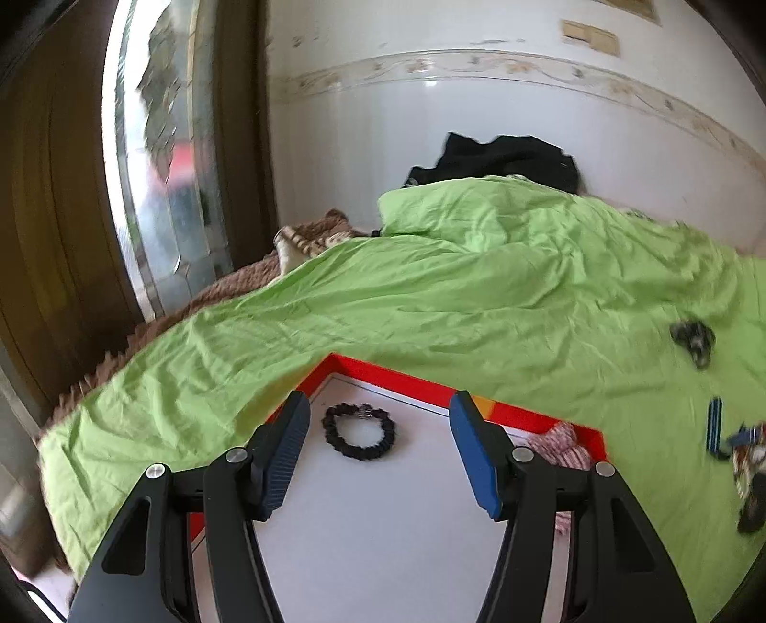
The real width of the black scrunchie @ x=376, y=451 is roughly 56 mm.
